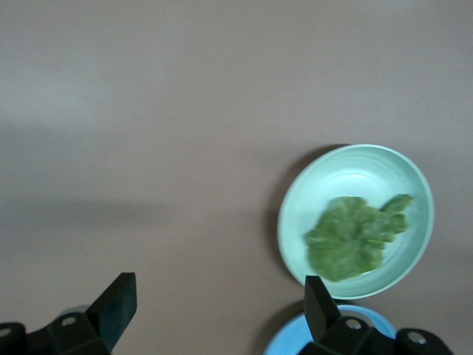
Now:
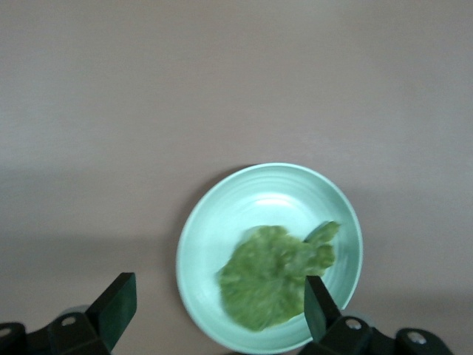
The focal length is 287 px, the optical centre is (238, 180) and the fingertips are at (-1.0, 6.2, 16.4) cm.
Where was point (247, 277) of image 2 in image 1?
[331, 239]
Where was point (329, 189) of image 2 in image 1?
[405, 166]
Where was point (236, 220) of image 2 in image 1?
[323, 192]
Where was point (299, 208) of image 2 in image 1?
[378, 182]
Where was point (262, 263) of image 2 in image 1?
[344, 228]
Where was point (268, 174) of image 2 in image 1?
[353, 153]
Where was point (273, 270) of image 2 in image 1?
[352, 233]
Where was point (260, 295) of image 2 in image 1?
[341, 253]
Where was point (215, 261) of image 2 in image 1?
[304, 225]
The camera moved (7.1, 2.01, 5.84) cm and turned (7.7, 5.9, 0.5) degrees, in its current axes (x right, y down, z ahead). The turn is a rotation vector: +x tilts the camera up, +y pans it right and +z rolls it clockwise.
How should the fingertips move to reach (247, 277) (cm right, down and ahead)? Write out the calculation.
In image 1: (331, 239)
Lens distortion: small
With the camera's turn undone = (331, 239) rotated by (-7.7, -5.9, -0.5) degrees = (303, 278)
Disparity in x = 303 - 247 = 56 px
Pixels from centre = 303 - 238 = 65 px
Depth = (focal length × move right - pixels from centre × move ahead) / disparity = (287 × 7.1 - 65 × 5.84) / 56 = (2037.7 - 379.6) / 56 = 1658.1 / 56 = 29.6 cm
Right of the camera = (x - centre x) × depth / focal length = (247 - 238) × 29.6 / 287 = 0.9 cm
Down from the camera = (y - centre y) × depth / focal length = (277 - 180) × 29.6 / 287 = 10.0 cm
From the fingertips = (right, down, depth) - fingertips = (0.9, 10.0, 29.6) - (-1.0, 6.2, 16.4) = (1.9, 3.8, 13.2) cm
If I closed now, would that point be between the fingertips? no
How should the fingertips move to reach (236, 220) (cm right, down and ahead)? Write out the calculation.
In image 1: (323, 192)
Lens distortion: small
With the camera's turn undone = (323, 192) rotated by (-7.7, -5.9, -0.5) degrees = (293, 230)
Disparity in x = 293 - 236 = 57 px
Pixels from centre = 293 - 238 = 55 px
Depth = (focal length × move right - pixels from centre × move ahead) / disparity = (287 × 7.1 - 55 × 5.84) / 57 = (2037.7 - 321.2) / 57 = 1716.5 / 57 = 30.1 cm
Right of the camera = (x - centre x) × depth / focal length = (236 - 238) × 30.1 / 287 = -0.2 cm
Down from the camera = (y - centre y) × depth / focal length = (220 - 180) × 30.1 / 287 = 4.2 cm
From the fingertips = (right, down, depth) - fingertips = (-0.2, 4.2, 30.1) - (-1.0, 6.2, 16.4) = (0.8, -2.0, 13.7) cm
If I closed now, would that point be between the fingertips? no
